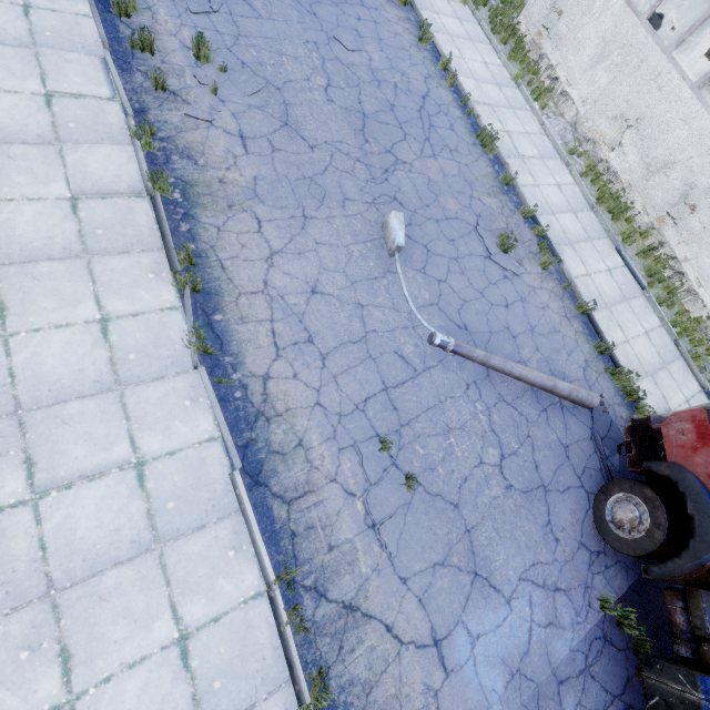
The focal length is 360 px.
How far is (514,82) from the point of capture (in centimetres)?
1207

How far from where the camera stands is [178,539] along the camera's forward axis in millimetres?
4258

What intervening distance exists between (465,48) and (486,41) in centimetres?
155

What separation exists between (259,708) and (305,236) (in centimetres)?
666

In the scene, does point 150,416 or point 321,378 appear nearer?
point 150,416

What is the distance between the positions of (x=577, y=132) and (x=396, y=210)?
9.54m

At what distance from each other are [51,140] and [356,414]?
6.26 m

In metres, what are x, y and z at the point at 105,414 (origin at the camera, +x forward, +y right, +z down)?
(4.42, -3.10, 0.74)

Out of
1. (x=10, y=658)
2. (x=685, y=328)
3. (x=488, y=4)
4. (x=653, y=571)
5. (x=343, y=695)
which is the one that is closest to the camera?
(x=10, y=658)

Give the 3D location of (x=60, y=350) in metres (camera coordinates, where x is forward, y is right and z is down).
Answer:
(4.48, -3.72, -0.06)

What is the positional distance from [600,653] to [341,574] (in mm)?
4756

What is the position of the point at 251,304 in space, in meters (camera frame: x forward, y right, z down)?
(5.66, -1.65, -0.81)

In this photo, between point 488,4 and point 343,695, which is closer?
point 343,695

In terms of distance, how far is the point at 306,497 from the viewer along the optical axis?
4965 mm

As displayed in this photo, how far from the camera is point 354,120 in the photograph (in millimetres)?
8211

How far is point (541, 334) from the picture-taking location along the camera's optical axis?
8055mm

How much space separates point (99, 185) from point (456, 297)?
21.3 ft

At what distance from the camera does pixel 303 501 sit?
16.2ft

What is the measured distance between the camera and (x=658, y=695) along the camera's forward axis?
489 centimetres

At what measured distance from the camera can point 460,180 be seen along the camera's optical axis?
8.96 metres

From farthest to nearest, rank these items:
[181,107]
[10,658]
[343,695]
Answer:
[181,107] > [343,695] > [10,658]

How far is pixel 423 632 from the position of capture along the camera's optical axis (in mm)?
4918

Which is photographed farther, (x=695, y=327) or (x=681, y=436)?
(x=695, y=327)
